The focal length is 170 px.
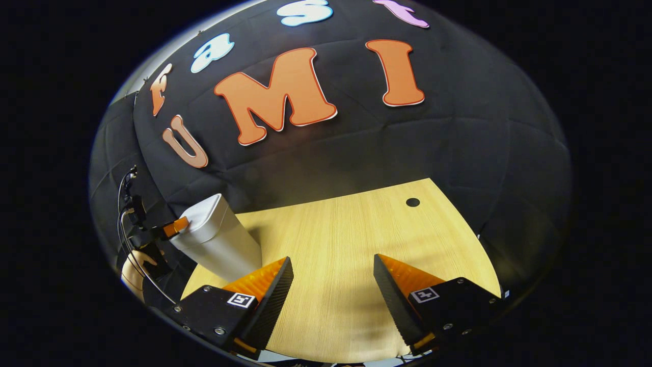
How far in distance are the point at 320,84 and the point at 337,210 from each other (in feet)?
1.69

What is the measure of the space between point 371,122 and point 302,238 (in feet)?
1.68

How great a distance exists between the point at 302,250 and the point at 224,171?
0.49 metres

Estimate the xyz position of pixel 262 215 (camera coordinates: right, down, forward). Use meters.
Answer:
(-0.316, 0.153, 0.754)

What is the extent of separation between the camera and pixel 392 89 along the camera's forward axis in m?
0.40

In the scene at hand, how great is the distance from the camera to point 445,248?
34.6cm

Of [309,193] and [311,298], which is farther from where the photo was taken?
[309,193]

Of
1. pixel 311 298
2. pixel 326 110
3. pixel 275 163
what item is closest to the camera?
pixel 311 298

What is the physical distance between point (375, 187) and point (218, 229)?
0.60 metres

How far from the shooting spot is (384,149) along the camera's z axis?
54.7 cm

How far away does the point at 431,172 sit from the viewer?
602 mm

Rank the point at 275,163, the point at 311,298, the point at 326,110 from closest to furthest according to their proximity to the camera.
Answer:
the point at 311,298 → the point at 326,110 → the point at 275,163

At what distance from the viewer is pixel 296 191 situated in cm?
68.8

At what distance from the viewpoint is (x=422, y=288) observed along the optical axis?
73 millimetres

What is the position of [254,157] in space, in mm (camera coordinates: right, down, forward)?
(-273, -132, 566)

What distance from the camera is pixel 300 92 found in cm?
41.2

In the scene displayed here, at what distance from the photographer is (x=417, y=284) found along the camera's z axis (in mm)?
80

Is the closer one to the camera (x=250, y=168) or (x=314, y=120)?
(x=314, y=120)

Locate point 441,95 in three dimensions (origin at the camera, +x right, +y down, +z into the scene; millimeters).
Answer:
(405, -372, 375)

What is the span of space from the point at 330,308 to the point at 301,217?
1.413ft

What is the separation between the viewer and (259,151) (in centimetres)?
55.2

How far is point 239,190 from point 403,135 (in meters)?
0.74

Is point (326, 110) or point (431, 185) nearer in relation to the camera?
point (326, 110)
